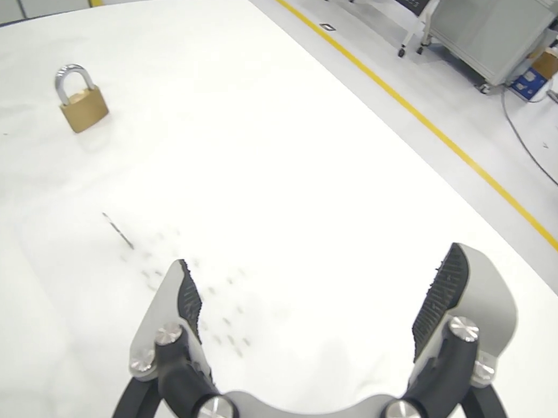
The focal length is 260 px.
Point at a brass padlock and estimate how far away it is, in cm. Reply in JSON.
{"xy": [82, 102], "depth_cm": 24.5}
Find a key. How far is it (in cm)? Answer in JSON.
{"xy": [119, 230], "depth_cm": 22.4}
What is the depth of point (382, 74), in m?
2.044
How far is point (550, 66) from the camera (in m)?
2.514
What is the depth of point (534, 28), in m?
1.971
